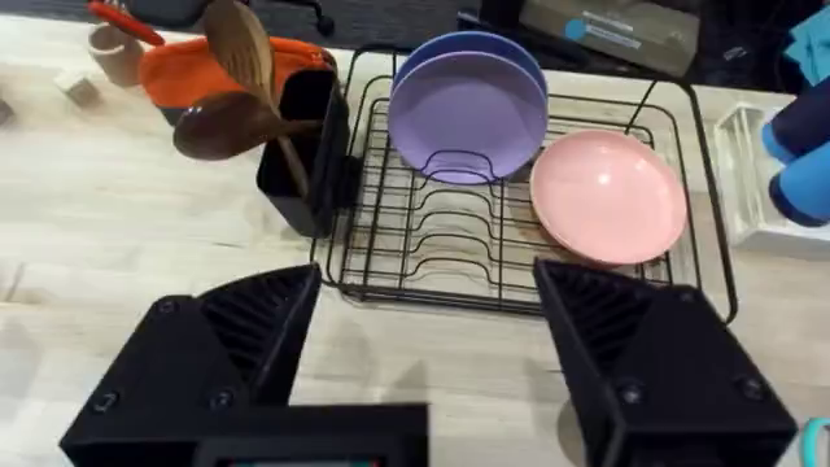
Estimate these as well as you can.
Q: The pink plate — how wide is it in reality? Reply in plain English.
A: About 17.2 cm across.
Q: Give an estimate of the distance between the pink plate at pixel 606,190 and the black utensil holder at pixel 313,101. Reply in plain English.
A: They're about 35.6 cm apart.
